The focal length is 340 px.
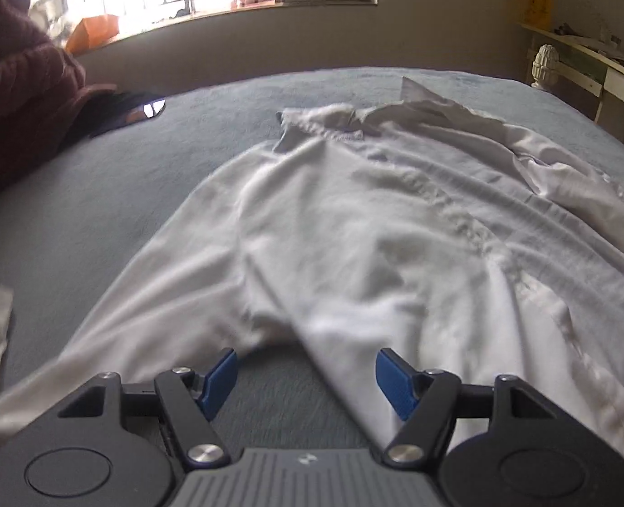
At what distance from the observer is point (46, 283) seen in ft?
0.776

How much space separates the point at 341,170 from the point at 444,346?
20.5 centimetres

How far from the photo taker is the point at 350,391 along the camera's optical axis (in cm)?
16.7

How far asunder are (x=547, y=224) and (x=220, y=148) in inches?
14.58

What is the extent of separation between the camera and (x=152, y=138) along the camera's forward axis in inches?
16.99

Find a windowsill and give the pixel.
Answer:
(222, 6)

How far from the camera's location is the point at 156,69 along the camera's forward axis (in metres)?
1.114

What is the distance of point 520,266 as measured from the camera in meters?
0.236

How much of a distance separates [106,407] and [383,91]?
23.30 inches

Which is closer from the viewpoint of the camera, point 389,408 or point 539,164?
point 389,408

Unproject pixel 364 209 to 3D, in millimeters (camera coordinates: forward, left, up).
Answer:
(283, -44, 37)

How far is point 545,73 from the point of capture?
72.3 centimetres

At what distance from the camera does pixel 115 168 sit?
1.238ft

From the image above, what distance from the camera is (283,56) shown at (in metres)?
1.185

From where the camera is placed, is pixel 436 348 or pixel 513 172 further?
pixel 513 172

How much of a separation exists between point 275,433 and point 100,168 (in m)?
0.413

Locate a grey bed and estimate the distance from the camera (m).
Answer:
(131,183), 0.343 m

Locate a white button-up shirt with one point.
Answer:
[362, 237]

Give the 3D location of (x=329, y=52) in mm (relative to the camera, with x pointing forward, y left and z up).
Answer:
(1199, -73, 827)
